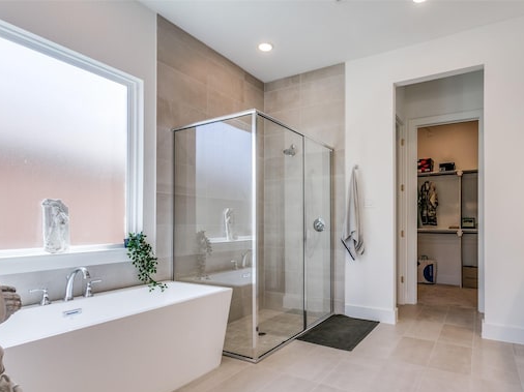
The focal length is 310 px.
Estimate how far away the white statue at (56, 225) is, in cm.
213.9
